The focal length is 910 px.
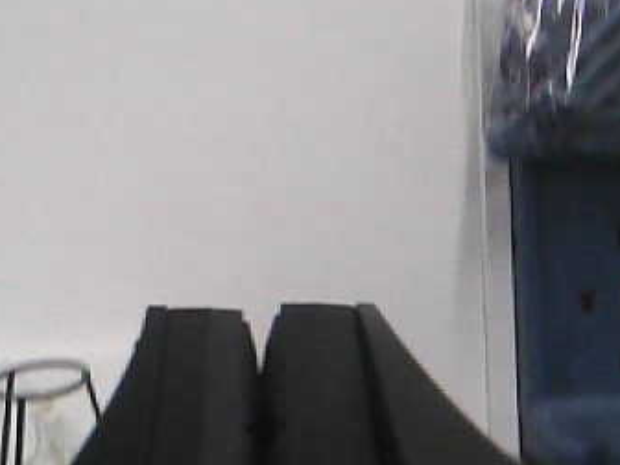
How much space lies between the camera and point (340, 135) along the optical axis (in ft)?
2.783

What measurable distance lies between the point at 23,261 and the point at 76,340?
0.298 ft

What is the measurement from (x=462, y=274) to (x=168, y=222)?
28.0 centimetres

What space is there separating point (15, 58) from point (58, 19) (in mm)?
54

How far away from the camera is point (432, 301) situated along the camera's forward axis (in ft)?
2.894

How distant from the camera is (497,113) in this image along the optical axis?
771 mm

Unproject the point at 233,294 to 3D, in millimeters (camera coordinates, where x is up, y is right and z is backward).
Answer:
(-58, -72, -870)

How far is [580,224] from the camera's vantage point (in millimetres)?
842

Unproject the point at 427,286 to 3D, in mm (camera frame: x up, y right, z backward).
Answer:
(-50, 110, -879)

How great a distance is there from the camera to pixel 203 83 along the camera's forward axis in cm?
83.3

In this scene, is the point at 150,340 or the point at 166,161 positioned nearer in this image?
the point at 150,340

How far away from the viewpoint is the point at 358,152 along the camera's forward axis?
852 mm

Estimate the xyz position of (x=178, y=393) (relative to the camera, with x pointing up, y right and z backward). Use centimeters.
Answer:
(-1.7, -1.4, -9.6)

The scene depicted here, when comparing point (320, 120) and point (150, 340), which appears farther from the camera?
point (320, 120)

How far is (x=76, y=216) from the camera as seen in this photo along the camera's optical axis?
2.790 feet

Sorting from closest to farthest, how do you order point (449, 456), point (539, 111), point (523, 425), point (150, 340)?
point (449, 456)
point (150, 340)
point (539, 111)
point (523, 425)

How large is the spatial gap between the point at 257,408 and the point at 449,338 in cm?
80.9

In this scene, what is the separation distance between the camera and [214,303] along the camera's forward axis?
0.858 metres

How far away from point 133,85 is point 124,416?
2.512 ft

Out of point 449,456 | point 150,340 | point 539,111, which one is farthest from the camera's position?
point 539,111

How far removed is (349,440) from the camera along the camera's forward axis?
94 mm

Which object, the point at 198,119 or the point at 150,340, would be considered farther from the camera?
the point at 198,119

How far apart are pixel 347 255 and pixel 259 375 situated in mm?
767
